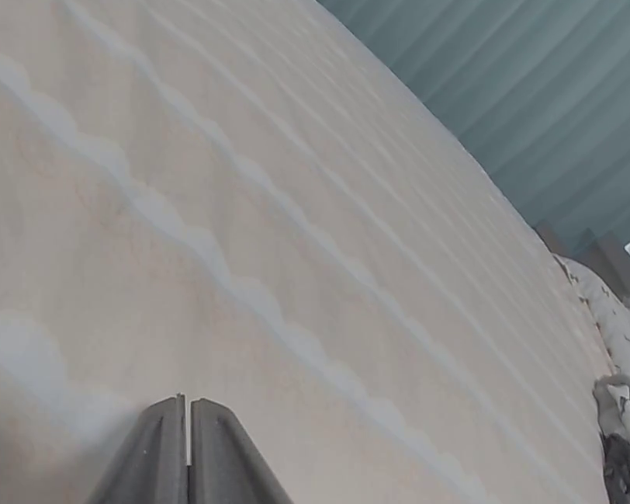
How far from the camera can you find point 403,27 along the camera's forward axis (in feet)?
4.329

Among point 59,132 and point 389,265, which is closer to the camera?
point 59,132

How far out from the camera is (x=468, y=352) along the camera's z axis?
312 mm

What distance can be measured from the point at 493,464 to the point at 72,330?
0.879ft

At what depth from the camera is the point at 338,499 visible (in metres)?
0.143

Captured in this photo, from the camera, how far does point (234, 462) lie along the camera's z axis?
7.6 cm

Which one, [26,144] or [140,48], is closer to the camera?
[26,144]

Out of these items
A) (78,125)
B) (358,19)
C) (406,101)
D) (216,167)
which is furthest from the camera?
(358,19)

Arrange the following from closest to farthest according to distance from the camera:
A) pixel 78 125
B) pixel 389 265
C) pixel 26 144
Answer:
pixel 26 144, pixel 78 125, pixel 389 265

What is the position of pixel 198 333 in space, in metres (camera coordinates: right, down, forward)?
(-0.038, 0.028, 0.133)

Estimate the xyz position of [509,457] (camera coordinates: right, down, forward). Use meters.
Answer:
(0.145, 0.145, 0.277)

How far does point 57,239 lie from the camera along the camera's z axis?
10.8 centimetres

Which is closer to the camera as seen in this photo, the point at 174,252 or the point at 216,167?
the point at 174,252

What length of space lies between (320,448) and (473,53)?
1.530 m

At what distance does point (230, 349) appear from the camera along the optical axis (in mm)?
141

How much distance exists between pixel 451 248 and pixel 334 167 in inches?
7.13

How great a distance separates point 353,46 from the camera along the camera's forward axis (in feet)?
2.907

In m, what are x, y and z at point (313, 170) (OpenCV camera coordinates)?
(0.000, -0.055, 0.278)

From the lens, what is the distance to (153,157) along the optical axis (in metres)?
0.161

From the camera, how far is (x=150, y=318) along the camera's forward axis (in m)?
0.121

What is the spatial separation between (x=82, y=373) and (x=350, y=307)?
14.6 centimetres

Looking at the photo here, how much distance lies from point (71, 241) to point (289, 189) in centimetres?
14.4

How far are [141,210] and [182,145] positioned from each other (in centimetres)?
5.5
